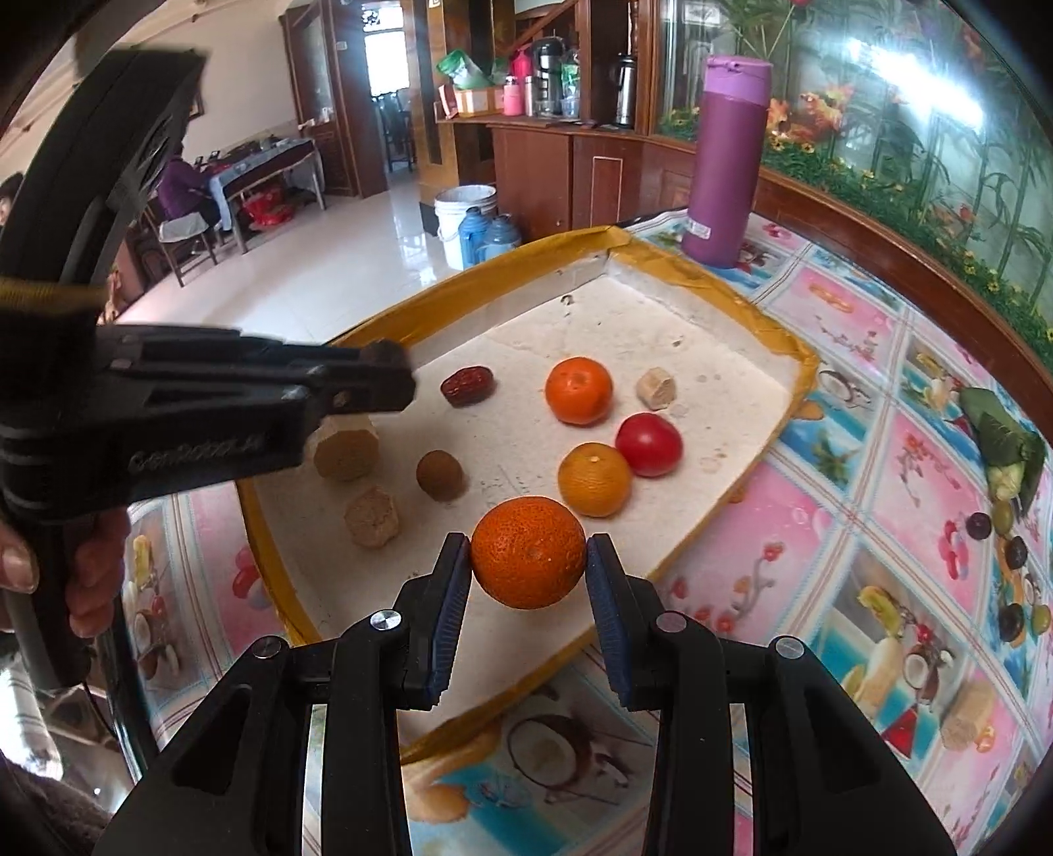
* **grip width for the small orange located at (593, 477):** 3.2 cm
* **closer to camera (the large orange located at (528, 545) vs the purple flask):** the large orange
